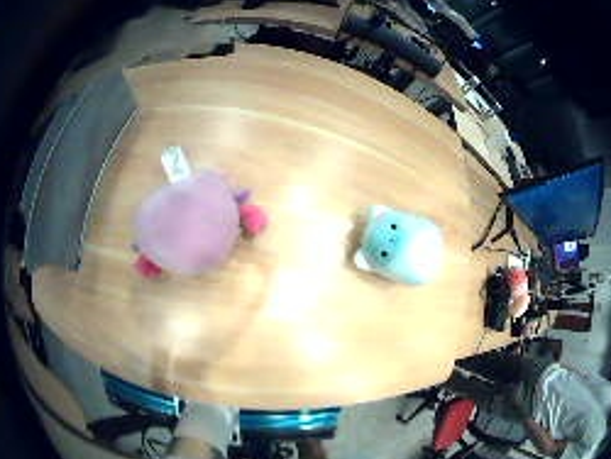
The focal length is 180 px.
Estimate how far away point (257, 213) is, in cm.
20.8
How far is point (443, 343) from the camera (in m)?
0.358
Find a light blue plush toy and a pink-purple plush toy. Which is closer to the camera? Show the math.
Light blue plush toy: at (399, 245), depth ≈ 22.4 cm
Pink-purple plush toy: at (186, 223), depth ≈ 14.3 cm
Comparison: 14.3 < 22.4
Closer to the camera: pink-purple plush toy
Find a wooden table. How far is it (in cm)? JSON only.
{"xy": [294, 321], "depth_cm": 25.4}
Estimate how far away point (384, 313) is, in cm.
30.6
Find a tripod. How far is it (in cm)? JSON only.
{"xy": [497, 220], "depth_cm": 54.1}
